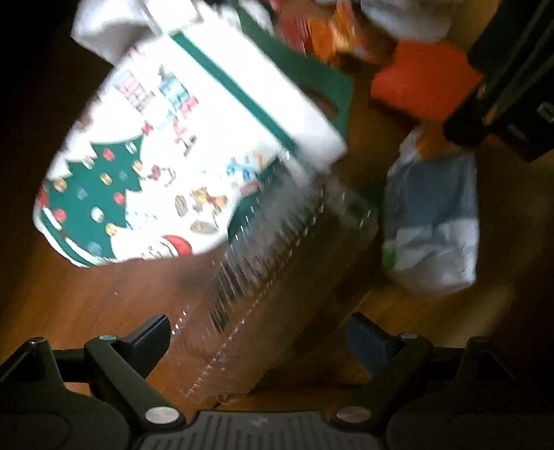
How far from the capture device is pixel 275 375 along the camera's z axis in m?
0.223

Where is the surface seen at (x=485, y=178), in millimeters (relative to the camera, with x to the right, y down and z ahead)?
(156, -36, 207)

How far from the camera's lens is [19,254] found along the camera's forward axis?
0.197 meters

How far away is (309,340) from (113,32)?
0.228 metres

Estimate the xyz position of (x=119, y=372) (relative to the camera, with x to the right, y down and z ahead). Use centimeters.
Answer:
(-4.1, 3.8, 7.2)

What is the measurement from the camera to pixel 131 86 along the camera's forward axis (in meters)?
0.151

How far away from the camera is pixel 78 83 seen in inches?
7.14

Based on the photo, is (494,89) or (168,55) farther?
(168,55)

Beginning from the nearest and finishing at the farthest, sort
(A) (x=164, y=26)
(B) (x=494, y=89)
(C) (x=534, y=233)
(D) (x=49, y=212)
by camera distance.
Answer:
(B) (x=494, y=89) < (A) (x=164, y=26) < (D) (x=49, y=212) < (C) (x=534, y=233)

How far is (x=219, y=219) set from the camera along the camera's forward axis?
184 mm

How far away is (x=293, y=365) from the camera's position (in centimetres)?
22.3

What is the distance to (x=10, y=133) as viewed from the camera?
0.182m

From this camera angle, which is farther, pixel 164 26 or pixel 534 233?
pixel 534 233

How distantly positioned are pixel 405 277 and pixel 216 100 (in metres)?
0.141

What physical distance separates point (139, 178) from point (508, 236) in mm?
269

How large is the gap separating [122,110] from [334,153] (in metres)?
0.121

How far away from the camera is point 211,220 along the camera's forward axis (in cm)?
18.3

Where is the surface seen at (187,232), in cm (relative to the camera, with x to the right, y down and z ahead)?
(-5.0, 0.4, 18.0)

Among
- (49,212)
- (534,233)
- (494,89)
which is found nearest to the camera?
(494,89)

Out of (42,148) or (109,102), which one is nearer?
(109,102)

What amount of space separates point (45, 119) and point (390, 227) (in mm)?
247

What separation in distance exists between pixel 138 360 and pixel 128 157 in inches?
4.43

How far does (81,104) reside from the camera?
18.4cm
